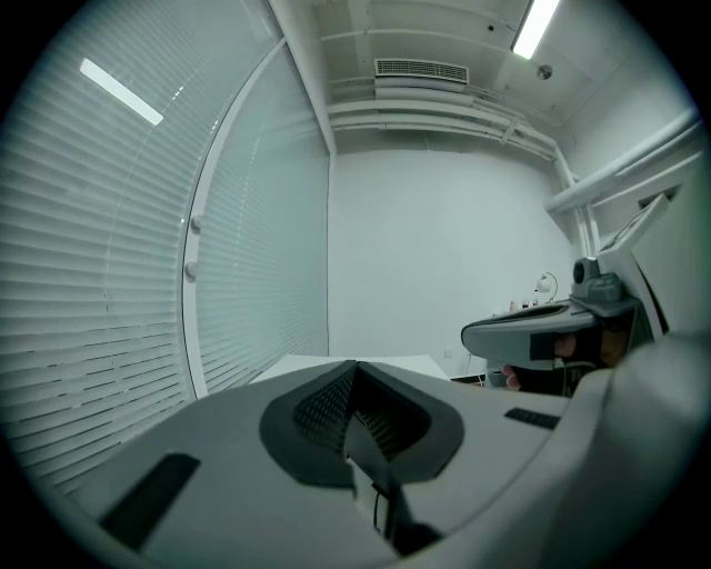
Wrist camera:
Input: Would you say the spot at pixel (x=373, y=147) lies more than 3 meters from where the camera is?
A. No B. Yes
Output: A.
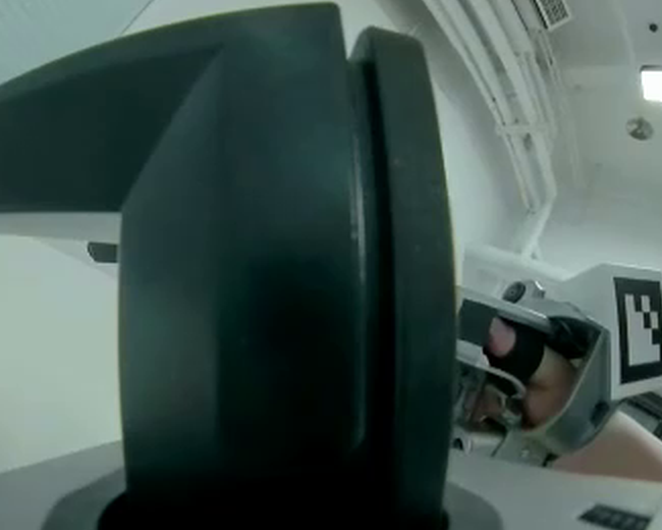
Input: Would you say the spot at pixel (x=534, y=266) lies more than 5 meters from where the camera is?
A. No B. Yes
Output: A.
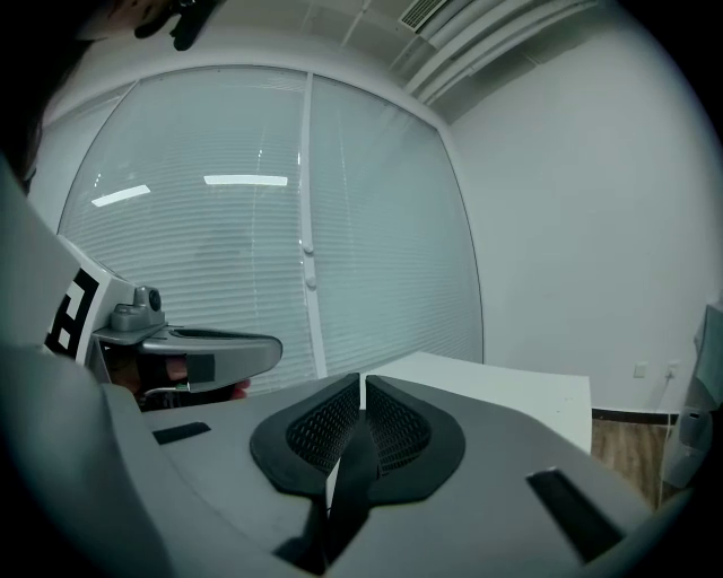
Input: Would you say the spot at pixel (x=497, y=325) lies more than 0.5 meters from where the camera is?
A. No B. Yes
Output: B.
